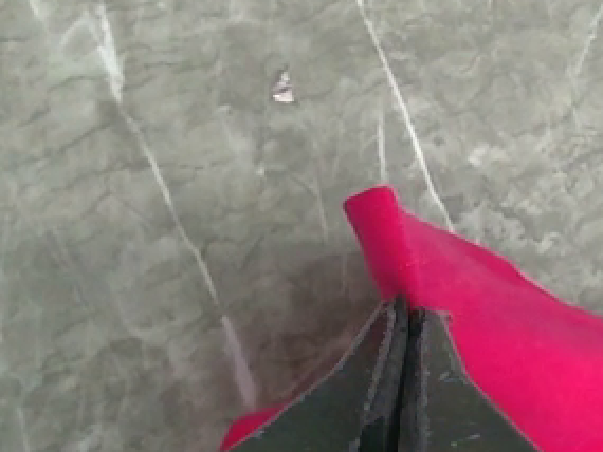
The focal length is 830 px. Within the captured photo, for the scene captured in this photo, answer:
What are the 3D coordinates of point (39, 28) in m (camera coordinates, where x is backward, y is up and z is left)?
(-0.276, 0.062, 0.081)

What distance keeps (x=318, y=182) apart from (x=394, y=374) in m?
0.20

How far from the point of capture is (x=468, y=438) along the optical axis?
0.279ft

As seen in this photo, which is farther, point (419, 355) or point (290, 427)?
point (419, 355)

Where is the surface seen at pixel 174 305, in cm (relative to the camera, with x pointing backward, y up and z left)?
(-27.9, -2.6, 4.0)

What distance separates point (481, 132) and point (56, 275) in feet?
0.56

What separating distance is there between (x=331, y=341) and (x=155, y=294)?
63 mm

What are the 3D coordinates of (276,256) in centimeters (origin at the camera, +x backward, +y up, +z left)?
(-29.5, -1.1, 0.8)

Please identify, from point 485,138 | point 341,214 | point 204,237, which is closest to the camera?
point 204,237

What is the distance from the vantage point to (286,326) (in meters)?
0.29

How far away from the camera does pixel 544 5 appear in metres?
0.36

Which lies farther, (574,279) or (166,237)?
(574,279)

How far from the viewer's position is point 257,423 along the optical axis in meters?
0.28

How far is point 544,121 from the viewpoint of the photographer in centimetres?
35.2

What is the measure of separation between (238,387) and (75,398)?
0.05 m

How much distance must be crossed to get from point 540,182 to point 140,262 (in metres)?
0.17

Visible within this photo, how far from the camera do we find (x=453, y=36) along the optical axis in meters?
0.34

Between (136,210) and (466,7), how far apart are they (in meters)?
0.16

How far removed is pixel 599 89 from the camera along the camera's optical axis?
368 mm

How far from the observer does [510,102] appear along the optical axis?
1.135 ft

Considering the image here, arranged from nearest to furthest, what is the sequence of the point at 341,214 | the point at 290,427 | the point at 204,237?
the point at 290,427 < the point at 204,237 < the point at 341,214

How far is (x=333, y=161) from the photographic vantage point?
309mm

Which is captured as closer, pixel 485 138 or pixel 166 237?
pixel 166 237
